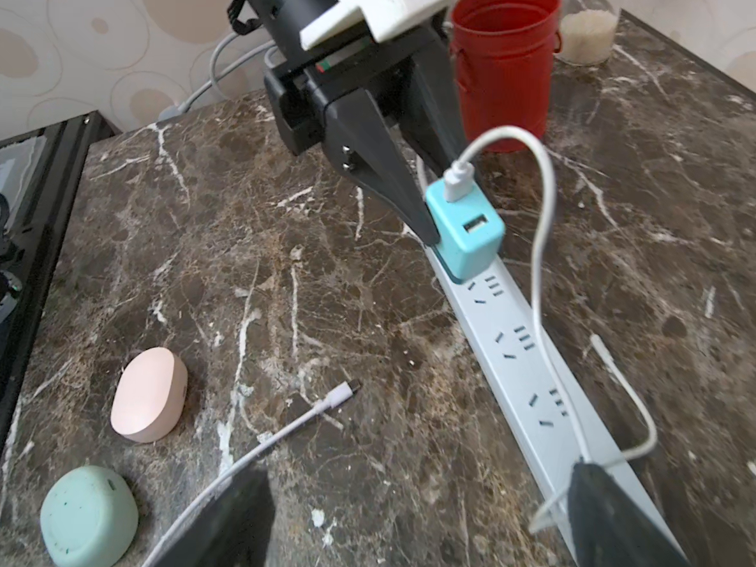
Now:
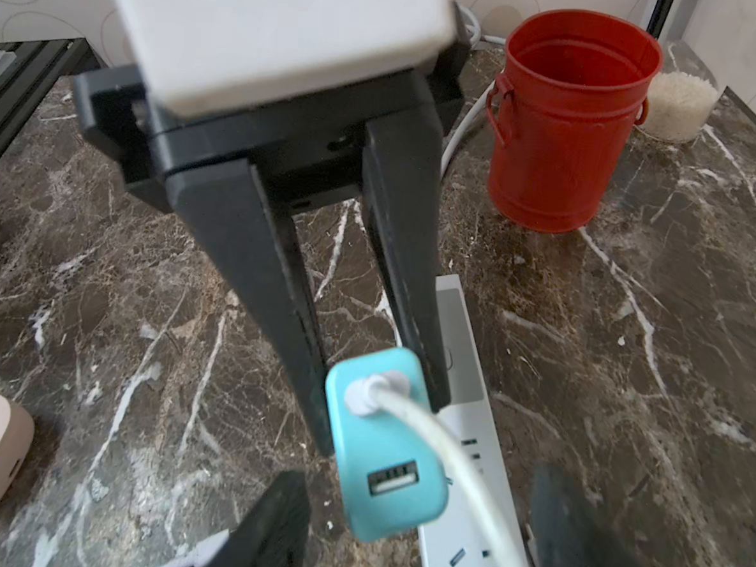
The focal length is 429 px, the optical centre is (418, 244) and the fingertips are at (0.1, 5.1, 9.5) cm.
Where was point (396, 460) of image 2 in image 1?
[474, 216]
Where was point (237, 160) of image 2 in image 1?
[358, 89]
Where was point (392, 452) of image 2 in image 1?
[471, 213]
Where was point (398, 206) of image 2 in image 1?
[437, 95]
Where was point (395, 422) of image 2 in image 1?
[468, 198]
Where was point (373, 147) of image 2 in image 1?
[418, 68]
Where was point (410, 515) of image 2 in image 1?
[489, 236]
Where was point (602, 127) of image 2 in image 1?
[531, 57]
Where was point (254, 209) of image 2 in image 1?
[373, 113]
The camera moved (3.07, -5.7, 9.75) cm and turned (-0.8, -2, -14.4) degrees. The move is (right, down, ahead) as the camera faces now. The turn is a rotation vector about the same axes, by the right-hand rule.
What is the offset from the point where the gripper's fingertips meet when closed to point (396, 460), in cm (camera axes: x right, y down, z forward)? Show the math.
Same point in image 1: (474, 216)
Lens distortion: small
Corrected for the turn = (474, 216) rotated by (0.8, 2, 14.4) degrees = (495, 227)
Shift in y = 227 - 460 = -233 px
Pixels from centre = 227 - 244 = -17 px
Depth = (focal length * move down - pixels from centre * move ahead) / shift = (429 * (-5.7) - (-17) * 9.75) / (-233) = (-2445.3 - (-165.75)) / (-233) = -2279.55 / (-233) = 9.8 cm
Right of the camera ~ -0.5 cm
Down from the camera ~ 4.6 cm
Offset = (right, down, depth) - fingertips = (-0.5, 4.6, 9.8) - (0.1, 5.1, 9.5) = (-0.6, -0.5, 0.3) cm
Is that point where the fingertips would close? yes
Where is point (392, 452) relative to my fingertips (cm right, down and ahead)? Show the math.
Same point in image 1: (471, 213)
Lens distortion: small
Corrected for the turn = (471, 213) rotated by (0.8, 2, 14.4) degrees = (493, 223)
Shift in y = 223 - 452 = -229 px
Pixels from centre = 223 - 244 = -21 px
Depth = (focal length * move down - pixels from centre * move ahead) / shift = (429 * (-5.7) - (-21) * 9.75) / (-229) = (-2445.3 - (-204.75)) / (-229) = -2240.55 / (-229) = 9.8 cm
Right of the camera ~ -0.6 cm
Down from the camera ~ 4.4 cm
Offset = (right, down, depth) - fingertips = (-0.6, 4.4, 9.8) - (0.1, 5.1, 9.5) = (-0.7, -0.7, 0.3) cm
Is that point where the fingertips would close? maybe
